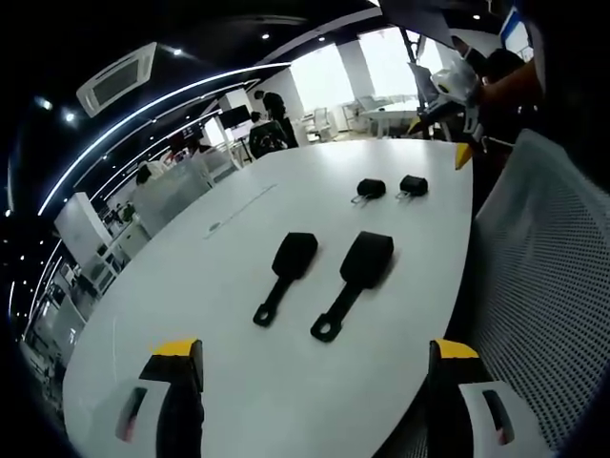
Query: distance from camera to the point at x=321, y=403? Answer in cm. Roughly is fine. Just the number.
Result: 15
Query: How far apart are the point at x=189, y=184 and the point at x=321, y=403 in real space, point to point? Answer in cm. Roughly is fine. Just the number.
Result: 121
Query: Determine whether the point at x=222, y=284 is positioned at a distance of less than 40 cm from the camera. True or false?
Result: True.
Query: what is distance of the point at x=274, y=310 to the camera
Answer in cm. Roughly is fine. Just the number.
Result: 26
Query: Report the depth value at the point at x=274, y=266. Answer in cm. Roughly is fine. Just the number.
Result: 29
